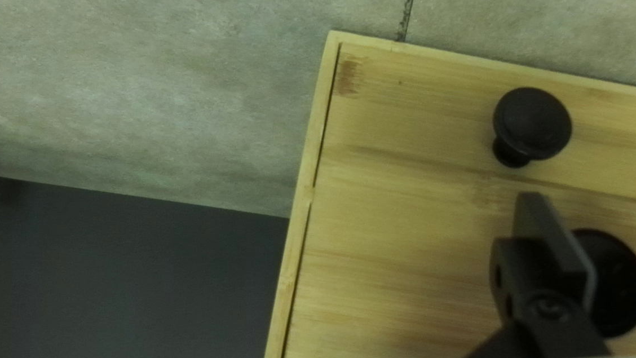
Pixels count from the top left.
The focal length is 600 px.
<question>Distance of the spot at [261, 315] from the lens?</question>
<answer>49.8 cm</answer>
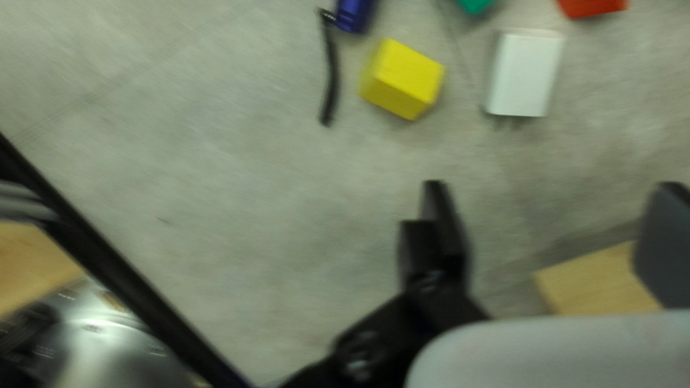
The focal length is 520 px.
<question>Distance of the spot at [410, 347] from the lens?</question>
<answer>10.3 cm</answer>
